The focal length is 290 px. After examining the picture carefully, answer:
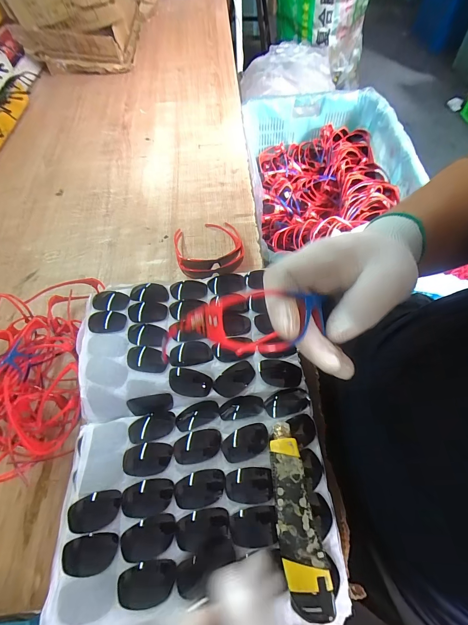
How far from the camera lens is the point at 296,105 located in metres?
1.011

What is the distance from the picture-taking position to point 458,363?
257 millimetres

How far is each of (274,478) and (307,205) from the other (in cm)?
85.7

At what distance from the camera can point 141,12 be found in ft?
3.417

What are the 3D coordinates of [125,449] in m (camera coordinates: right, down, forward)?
(-0.127, 0.159, 0.337)

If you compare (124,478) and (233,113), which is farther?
(233,113)

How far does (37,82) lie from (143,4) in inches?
20.79

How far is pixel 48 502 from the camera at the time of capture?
16.44 inches

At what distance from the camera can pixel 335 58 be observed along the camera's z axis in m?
2.052

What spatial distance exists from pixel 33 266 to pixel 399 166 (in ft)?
3.254

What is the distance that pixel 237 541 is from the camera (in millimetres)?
303

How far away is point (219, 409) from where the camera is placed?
14.74 inches

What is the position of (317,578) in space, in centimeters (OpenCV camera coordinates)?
(7.3, 23.3, 25.4)

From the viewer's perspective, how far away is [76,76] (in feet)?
3.066

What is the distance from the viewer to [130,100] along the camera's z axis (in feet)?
2.936

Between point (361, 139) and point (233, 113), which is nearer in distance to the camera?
point (233, 113)

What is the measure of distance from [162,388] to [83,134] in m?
0.819

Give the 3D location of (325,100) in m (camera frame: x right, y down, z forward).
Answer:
(0.317, -0.734, 1.006)

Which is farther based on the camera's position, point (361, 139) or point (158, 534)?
point (361, 139)

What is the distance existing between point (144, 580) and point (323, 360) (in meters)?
0.300

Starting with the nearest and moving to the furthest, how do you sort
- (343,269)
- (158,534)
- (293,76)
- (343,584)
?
1. (343,269)
2. (343,584)
3. (158,534)
4. (293,76)

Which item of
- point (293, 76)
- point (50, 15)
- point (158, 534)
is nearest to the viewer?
point (158, 534)

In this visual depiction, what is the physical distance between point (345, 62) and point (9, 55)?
2300 millimetres
